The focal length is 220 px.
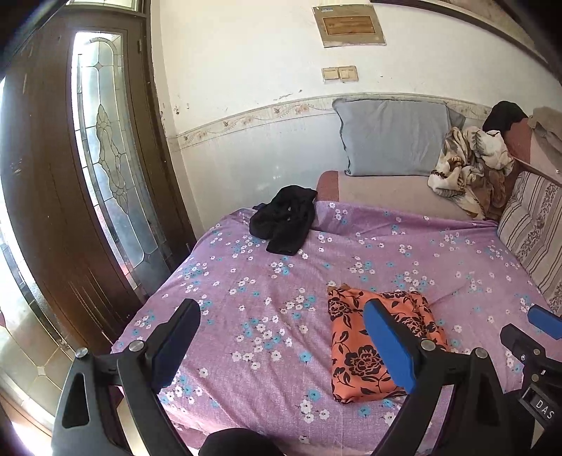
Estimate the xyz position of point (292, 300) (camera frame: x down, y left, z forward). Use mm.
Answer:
(160, -32, 561)

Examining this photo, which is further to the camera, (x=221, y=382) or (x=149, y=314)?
(x=149, y=314)

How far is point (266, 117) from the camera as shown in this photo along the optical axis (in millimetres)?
976

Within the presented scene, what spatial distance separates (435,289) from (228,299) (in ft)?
1.944

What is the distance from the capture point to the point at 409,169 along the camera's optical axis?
0.781 meters

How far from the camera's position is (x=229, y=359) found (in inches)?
16.10

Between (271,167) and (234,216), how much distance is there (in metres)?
0.330

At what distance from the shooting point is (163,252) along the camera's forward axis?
1114 millimetres

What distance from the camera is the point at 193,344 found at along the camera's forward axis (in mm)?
452

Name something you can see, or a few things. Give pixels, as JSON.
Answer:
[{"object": "wooden door", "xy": [52, 210]}]

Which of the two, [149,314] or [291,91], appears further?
[291,91]

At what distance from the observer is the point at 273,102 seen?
932 millimetres

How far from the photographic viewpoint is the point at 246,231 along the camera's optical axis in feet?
3.122

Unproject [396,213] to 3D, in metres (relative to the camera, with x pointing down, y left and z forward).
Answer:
(-0.105, -0.444, 0.731)

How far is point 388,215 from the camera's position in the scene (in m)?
0.745

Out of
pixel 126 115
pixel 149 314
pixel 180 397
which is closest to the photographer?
pixel 180 397

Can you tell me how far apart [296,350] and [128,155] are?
1137 mm

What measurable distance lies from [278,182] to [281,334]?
863 mm
